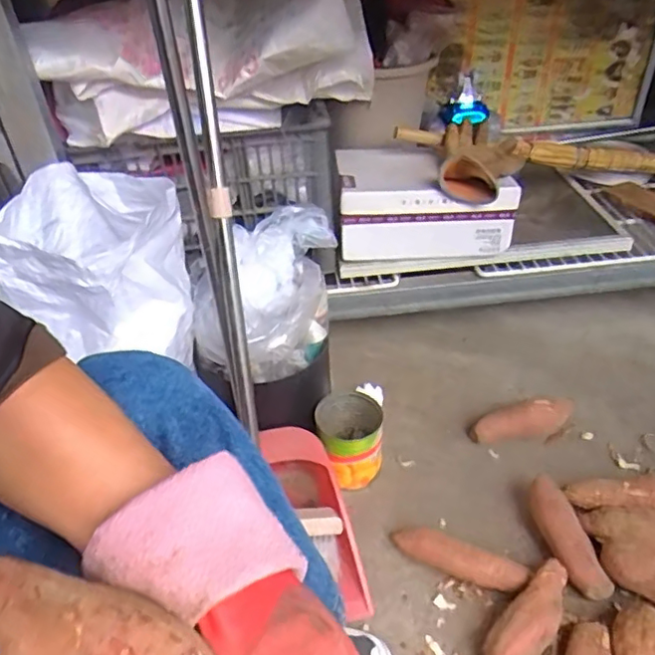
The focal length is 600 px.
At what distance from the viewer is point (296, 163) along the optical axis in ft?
3.175

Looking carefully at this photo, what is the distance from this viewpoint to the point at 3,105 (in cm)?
81.2

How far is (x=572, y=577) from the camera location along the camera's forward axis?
764 millimetres

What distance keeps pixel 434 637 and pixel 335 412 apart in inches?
13.85

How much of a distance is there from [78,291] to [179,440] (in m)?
0.373

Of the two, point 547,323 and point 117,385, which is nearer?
point 117,385

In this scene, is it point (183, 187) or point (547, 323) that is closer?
point (183, 187)

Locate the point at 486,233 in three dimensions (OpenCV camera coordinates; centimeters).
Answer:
(27.7, -16.4, 104.5)

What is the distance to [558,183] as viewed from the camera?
125.0 cm

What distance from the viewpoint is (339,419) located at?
96.5 cm

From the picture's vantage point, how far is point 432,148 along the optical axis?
3.649 feet

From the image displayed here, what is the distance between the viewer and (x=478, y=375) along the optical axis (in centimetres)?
113.0

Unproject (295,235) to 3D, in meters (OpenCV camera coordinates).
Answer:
(-0.049, -0.139, 0.901)

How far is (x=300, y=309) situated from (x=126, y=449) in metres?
0.510

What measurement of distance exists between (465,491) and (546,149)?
68.9 cm

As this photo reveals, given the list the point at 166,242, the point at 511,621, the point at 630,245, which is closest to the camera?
the point at 511,621

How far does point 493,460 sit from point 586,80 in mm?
976

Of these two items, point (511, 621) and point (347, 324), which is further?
point (347, 324)

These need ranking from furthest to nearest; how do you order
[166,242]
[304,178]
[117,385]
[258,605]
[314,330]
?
[304,178]
[314,330]
[166,242]
[117,385]
[258,605]

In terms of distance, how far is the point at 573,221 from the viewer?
121.8 centimetres

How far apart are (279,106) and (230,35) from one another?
0.449 feet

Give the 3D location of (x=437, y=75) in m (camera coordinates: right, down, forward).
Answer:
(0.239, -0.549, 1.301)

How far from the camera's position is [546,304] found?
1.258 meters
